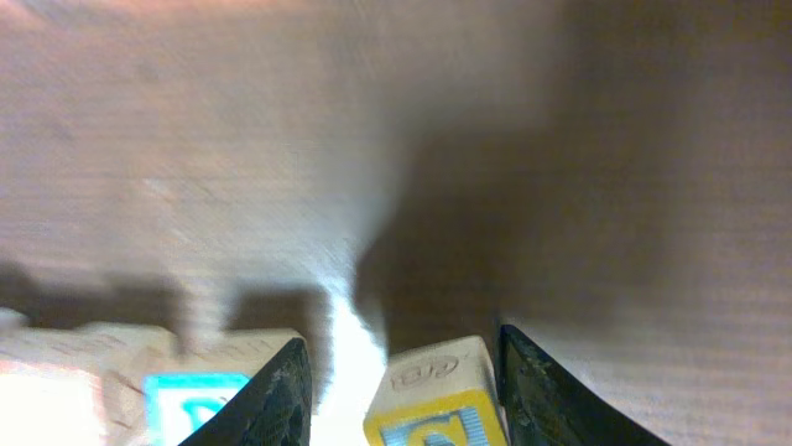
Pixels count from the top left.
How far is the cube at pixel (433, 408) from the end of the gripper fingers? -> approximately 0.6 in
